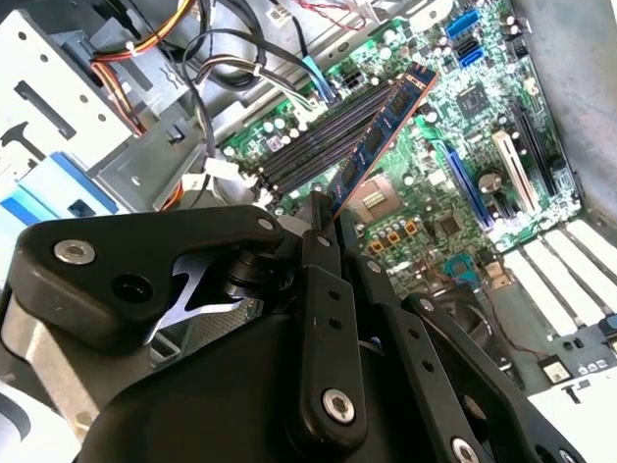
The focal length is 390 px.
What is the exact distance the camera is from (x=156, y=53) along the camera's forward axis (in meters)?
0.255

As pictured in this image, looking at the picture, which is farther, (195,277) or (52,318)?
(195,277)

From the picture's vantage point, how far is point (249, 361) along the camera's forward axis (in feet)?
0.239

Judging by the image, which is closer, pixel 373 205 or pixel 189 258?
pixel 189 258

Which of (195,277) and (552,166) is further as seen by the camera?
(552,166)

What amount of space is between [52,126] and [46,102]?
1.1cm

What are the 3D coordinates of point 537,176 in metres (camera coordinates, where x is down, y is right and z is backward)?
(-0.050, 0.204, -0.344)

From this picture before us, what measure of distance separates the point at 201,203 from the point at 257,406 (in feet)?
1.069

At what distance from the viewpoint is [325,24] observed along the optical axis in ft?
0.960

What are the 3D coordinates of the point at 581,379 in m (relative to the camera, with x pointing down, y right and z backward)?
(0.097, 0.180, -0.253)

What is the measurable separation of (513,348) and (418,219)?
135 mm

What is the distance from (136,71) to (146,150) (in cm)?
6.1

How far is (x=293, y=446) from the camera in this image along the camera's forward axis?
0.062 m

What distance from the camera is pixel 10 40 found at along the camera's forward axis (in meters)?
0.160

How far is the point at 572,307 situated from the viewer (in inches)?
12.10

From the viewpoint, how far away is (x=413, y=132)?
1.065 feet

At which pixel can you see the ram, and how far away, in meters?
[384,128], 0.141 meters

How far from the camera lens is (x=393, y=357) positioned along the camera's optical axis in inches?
3.29
